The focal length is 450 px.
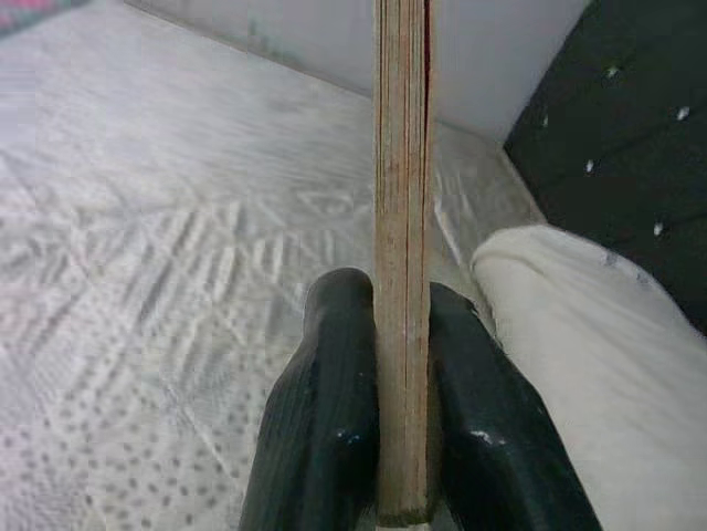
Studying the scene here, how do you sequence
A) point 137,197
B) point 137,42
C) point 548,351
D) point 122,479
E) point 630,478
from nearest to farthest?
1. point 122,479
2. point 630,478
3. point 548,351
4. point 137,197
5. point 137,42

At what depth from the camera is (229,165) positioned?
31.71 inches

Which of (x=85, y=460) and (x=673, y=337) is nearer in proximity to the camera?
(x=85, y=460)

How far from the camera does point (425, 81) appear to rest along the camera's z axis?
0.075 meters

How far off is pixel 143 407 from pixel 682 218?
912 mm

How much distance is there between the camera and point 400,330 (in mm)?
68

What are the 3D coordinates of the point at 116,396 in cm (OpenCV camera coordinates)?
(-23.3, 12.8, 43.3)

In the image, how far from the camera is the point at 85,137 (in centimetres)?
71.5

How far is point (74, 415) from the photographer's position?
16.04 inches

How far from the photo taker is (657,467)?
1.466ft

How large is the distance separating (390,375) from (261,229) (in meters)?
0.659

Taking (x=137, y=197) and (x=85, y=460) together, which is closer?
(x=85, y=460)

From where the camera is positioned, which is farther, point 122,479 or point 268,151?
point 268,151

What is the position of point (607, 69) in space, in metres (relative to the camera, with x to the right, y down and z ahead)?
(0.602, -0.472, 1.081)

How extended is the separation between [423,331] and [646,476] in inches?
19.88

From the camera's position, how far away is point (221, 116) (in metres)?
0.928

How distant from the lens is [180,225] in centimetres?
64.3

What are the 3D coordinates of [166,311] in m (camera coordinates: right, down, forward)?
(-0.224, 0.055, 0.525)

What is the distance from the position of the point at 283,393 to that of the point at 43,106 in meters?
0.886

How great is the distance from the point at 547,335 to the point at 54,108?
84.6 centimetres

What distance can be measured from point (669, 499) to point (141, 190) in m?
0.741

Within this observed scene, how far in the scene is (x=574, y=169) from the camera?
43.26 inches

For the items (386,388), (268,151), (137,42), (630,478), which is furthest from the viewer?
(137,42)
